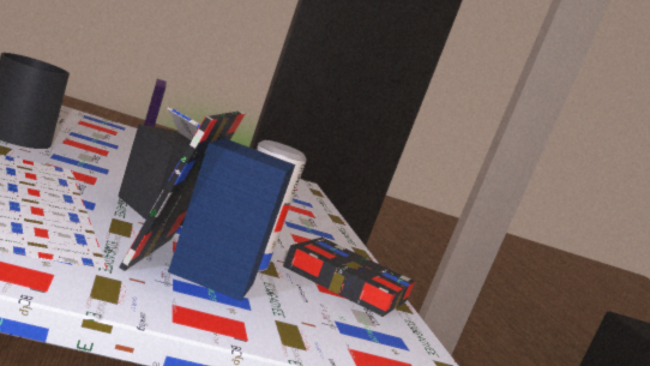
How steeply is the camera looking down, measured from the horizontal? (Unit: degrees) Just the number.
10
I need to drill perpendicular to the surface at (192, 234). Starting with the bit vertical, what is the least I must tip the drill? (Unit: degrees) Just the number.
90
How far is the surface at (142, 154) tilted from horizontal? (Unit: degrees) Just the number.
90
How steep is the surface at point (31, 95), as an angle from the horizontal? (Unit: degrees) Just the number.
90
